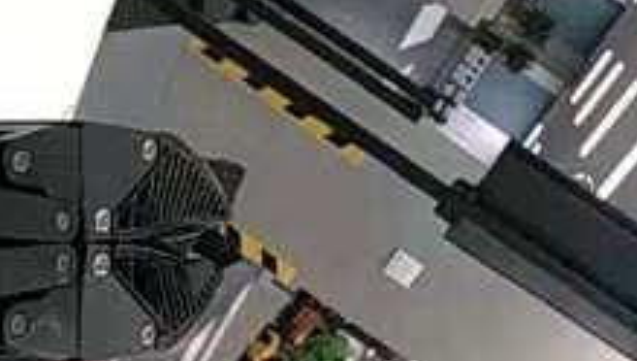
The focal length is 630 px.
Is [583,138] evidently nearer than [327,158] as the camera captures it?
No

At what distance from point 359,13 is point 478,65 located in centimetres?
846.1

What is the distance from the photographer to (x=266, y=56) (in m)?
2.635

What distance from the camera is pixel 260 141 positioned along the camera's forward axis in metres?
2.540

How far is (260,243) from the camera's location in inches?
104.46

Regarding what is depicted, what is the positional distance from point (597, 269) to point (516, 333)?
915mm

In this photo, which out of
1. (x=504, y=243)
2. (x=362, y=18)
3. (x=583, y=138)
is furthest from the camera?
(x=583, y=138)

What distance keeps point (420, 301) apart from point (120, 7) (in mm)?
1469

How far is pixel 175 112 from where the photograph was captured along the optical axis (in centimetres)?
262.0

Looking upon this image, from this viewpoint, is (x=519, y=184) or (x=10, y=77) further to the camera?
(x=519, y=184)

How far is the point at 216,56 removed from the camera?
251.3 cm

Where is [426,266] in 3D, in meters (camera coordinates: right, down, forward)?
(0.428, 0.340, 2.446)

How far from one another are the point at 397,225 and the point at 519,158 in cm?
90.2

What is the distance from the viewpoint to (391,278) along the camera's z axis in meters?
2.507

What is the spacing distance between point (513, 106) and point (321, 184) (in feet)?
35.091

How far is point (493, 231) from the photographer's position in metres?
1.567

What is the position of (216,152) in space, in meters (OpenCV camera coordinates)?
(-0.388, -0.103, 2.610)

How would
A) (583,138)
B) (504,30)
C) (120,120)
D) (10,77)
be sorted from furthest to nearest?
1. (504,30)
2. (583,138)
3. (120,120)
4. (10,77)

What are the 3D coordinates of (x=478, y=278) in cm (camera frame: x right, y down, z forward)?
(62.7, 38.1, 238.9)

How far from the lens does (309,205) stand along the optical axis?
254.2 cm

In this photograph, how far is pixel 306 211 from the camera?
2.554 metres

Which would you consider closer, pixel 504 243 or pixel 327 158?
pixel 504 243

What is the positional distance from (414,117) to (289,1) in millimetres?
727
